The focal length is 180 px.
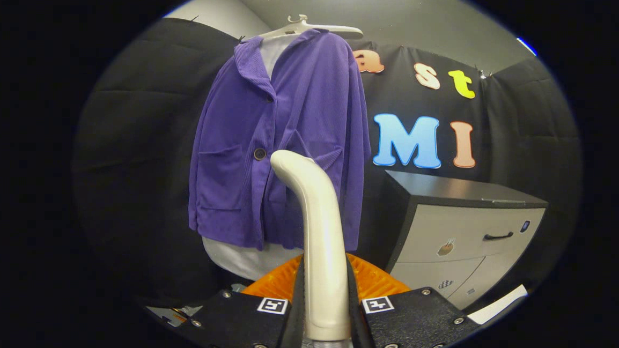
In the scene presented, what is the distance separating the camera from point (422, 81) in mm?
727

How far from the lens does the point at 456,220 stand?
0.213 m

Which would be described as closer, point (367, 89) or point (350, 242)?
point (350, 242)

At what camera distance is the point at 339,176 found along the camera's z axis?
0.989 feet

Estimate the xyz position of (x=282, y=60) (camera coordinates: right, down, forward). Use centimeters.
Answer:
(-6.5, -28.2, 30.2)

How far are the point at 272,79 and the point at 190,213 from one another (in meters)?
0.430

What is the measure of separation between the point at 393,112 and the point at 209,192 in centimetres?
88.4

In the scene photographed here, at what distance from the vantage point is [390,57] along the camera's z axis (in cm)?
77.5

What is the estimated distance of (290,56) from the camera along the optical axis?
0.984 feet

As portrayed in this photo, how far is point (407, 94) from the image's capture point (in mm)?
756

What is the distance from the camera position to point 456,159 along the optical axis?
2.233 ft

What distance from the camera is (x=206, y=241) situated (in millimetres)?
379

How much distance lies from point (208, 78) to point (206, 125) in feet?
2.620

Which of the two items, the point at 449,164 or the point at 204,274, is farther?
the point at 204,274

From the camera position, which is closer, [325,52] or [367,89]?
[325,52]

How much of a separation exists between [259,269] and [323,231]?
31.9 cm

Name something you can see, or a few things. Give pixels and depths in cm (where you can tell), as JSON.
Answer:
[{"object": "white shirt", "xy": [244, 258], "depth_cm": 34.0}, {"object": "purple jacket", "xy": [281, 140], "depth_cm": 28.6}, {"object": "garment steamer wand", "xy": [322, 237], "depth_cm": 11.4}, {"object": "cabinet", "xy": [458, 231], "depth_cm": 21.3}, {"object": "white hanger", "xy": [314, 29]}]

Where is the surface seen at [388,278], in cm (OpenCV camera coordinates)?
(4.7, 7.4, 8.3)
